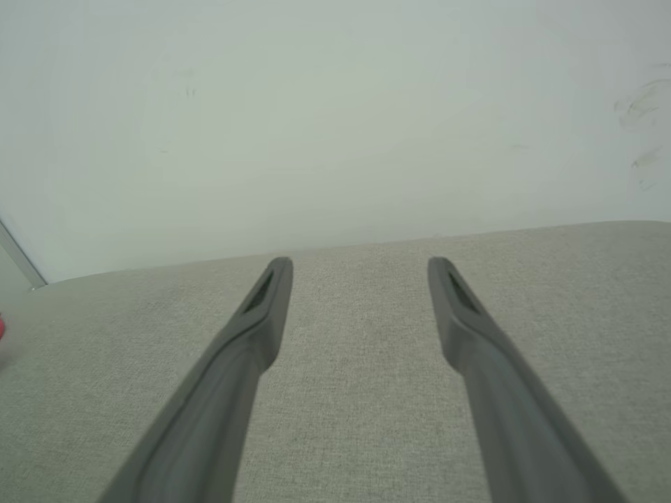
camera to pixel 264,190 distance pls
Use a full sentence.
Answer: The estimated depth of pixel 264,190 from the camera is 676 mm.
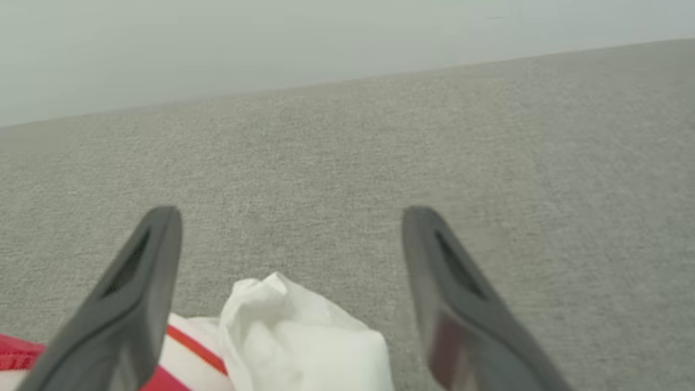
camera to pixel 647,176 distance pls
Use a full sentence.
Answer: The estimated depth of pixel 647,176 from the camera is 294 mm.
